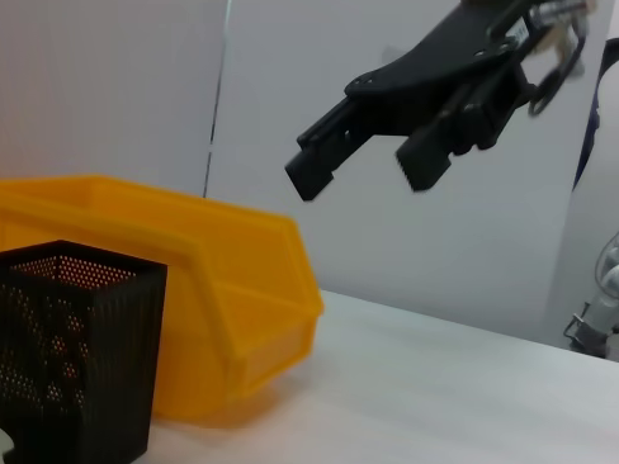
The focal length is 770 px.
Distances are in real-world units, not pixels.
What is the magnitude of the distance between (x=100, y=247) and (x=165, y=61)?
366 mm

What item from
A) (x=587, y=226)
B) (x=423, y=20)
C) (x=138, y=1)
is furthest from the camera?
(x=587, y=226)

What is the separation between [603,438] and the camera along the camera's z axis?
0.578 m

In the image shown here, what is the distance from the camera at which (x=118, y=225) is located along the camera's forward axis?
1.508ft

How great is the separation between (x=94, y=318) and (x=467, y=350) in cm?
45.9

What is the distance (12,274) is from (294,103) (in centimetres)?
56.5

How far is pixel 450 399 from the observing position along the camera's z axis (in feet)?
1.985

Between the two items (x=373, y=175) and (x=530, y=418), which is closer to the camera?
(x=530, y=418)

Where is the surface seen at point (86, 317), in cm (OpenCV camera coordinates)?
(-10.3, 4.0, 35.5)

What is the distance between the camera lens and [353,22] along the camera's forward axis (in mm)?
861

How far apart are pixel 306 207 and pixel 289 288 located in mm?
337

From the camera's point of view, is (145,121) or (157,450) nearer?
(157,450)

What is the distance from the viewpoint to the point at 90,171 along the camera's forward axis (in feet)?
2.309

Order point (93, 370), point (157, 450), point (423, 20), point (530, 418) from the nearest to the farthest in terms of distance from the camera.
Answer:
point (93, 370)
point (157, 450)
point (530, 418)
point (423, 20)

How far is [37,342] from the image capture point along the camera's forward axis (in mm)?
365

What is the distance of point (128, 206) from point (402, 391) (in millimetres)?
261

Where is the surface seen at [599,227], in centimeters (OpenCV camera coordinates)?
(90.7, -1.3, 249.6)

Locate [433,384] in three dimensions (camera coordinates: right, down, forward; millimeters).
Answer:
(100, 124, 631)

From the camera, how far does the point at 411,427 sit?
1.770 ft

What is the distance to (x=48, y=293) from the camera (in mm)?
359

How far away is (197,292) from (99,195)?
0.698 ft

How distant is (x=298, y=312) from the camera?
55.4cm

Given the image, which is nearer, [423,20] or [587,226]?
[423,20]
